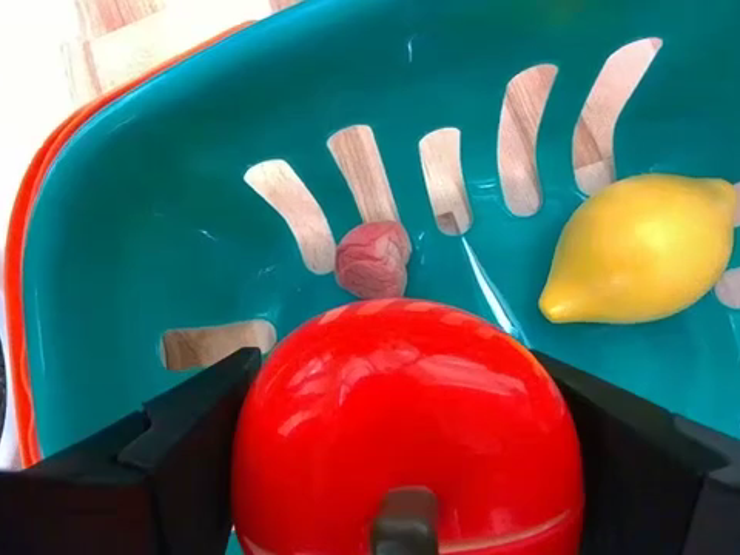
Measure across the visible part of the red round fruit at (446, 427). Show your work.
Real size ≈ 5.1 cm
Opposite edges: (238, 427), (574, 427)
Size in pixels = 574 - 238 = 336 px
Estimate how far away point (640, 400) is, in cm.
7.9
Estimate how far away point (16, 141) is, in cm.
22.5
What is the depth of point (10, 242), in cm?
12.0
